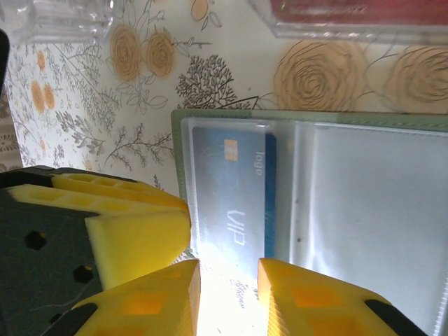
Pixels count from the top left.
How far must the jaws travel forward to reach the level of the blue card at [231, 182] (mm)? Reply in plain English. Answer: In the pointing direction, the distance still to close between the jaws and the blue card at [231, 182] is 61 mm.
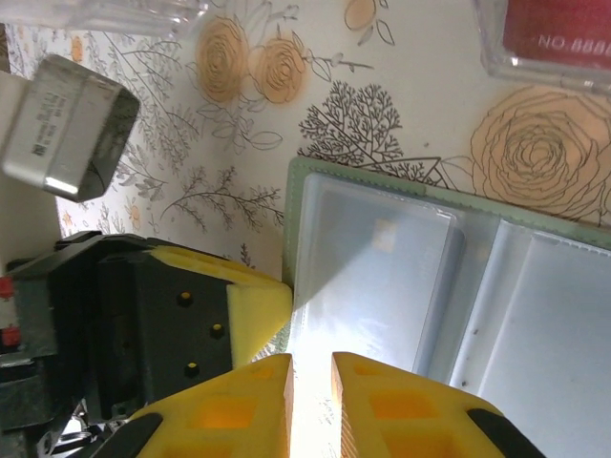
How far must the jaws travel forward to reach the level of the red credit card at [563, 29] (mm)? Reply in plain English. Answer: In the pointing direction, the distance still to close between the jaws and the red credit card at [563, 29] is 24 mm.
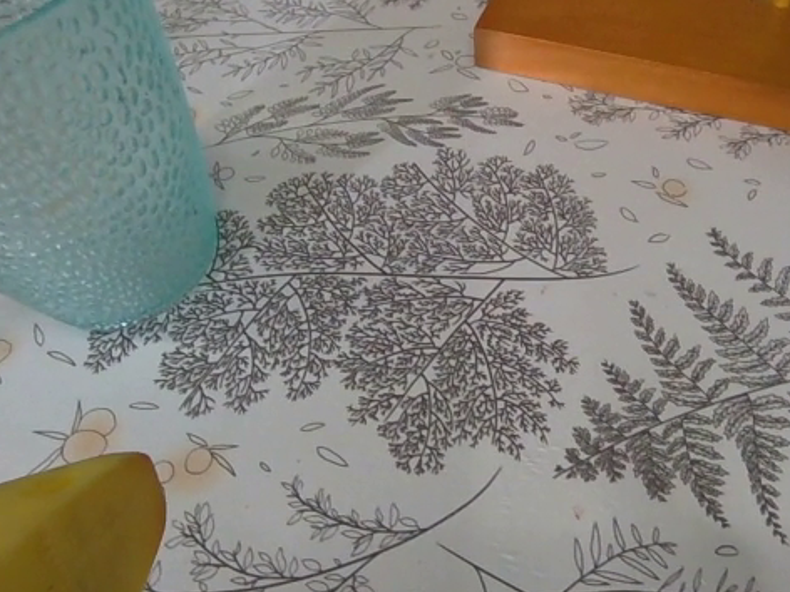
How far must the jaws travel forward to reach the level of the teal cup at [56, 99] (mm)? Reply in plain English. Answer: In the pointing direction, the distance still to close between the jaws and the teal cup at [56, 99] is 50 mm.
